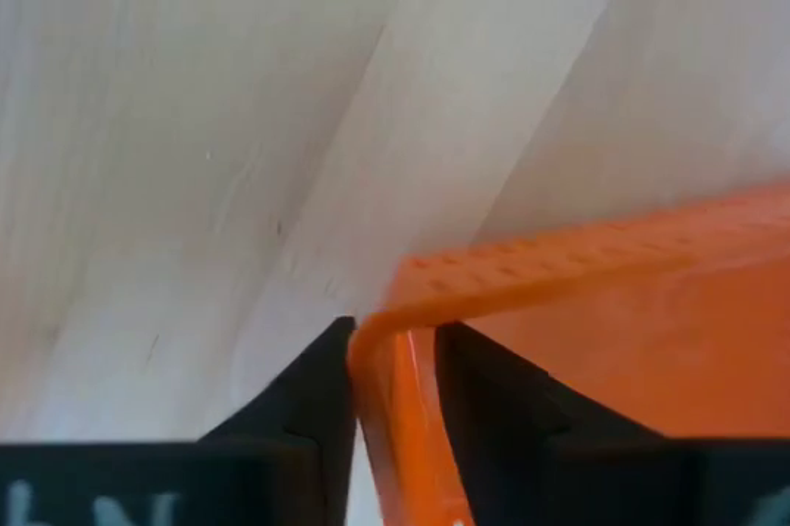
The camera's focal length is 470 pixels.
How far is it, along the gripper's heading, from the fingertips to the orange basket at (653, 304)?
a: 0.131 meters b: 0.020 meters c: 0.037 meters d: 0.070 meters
b: 0.020 meters
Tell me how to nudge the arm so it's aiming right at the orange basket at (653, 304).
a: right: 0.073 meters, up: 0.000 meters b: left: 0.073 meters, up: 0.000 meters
a: right: 0.073 meters, up: 0.000 meters
